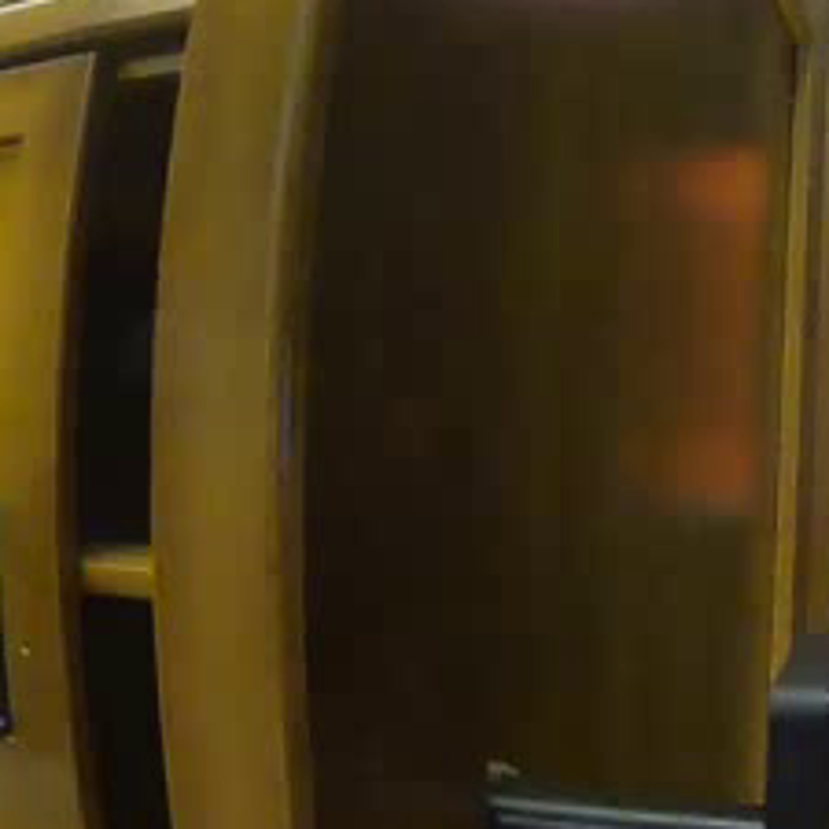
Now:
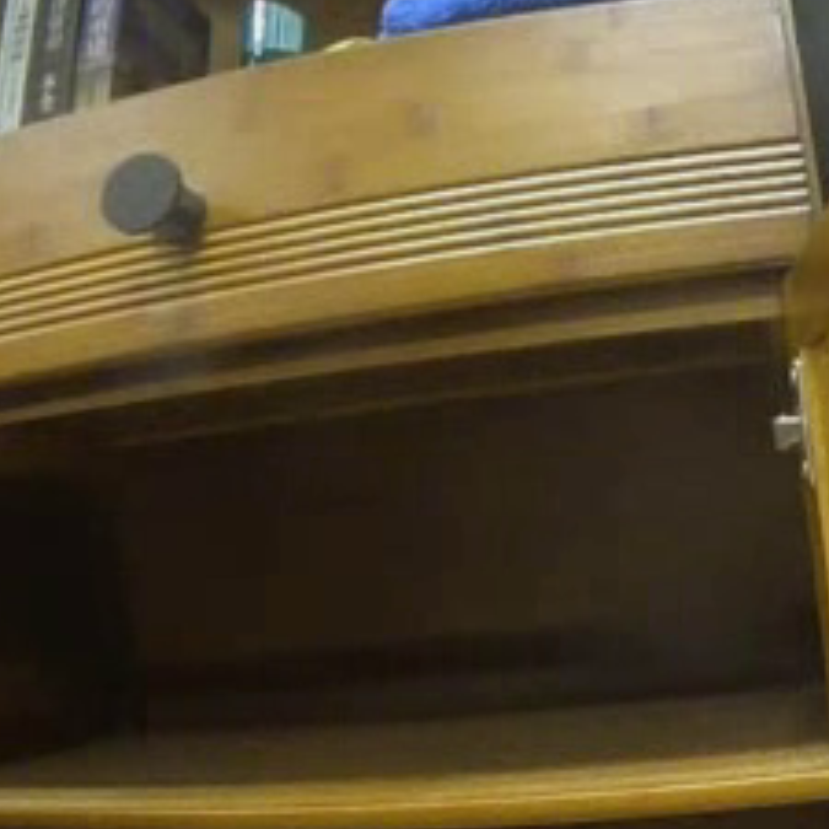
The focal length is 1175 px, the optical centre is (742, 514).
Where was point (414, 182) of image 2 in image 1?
out of view
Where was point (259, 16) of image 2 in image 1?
out of view
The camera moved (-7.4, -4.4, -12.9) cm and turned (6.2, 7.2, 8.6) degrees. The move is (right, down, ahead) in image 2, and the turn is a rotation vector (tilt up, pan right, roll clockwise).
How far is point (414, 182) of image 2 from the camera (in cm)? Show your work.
In image 1: out of view, so can't triangulate
Estimated depth ~ 50.3 cm
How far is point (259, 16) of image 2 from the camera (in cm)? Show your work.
In image 1: out of view, so can't triangulate
Estimated depth ~ 78.8 cm
